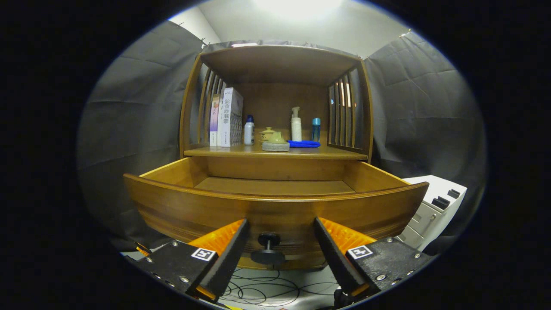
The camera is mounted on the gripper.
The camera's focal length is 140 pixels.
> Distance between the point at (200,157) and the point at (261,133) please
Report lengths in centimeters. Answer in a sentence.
The estimated distance from the point at (261,133) to the point at (200,157) is 26.4 centimeters.
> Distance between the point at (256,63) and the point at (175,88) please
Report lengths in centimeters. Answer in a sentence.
The estimated distance from the point at (175,88) to the point at (256,63) is 77.0 centimeters.
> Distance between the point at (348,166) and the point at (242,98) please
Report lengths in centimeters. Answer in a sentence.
The estimated distance from the point at (242,98) to the point at (348,166) is 53.8 centimeters.
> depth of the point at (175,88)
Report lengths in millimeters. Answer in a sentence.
The z-distance from the camera to the point at (175,88) is 691 millimeters.
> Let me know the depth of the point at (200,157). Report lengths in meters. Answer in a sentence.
Measured from the camera, the point at (200,157) is 0.392 meters away.
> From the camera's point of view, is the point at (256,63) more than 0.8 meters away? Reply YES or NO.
NO.
